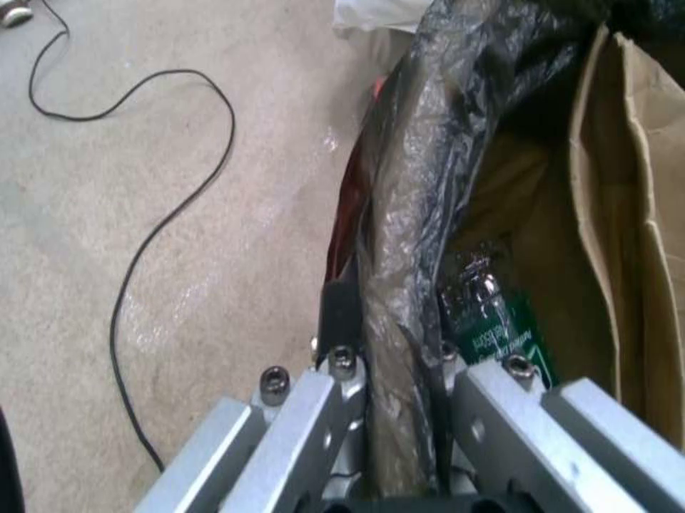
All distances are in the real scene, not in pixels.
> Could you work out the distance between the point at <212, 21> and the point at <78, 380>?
86.1 cm
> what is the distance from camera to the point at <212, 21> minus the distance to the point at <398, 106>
92.4 cm
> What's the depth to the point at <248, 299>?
56.8 cm
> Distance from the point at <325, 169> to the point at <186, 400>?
40.4 cm
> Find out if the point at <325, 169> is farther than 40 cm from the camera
Yep
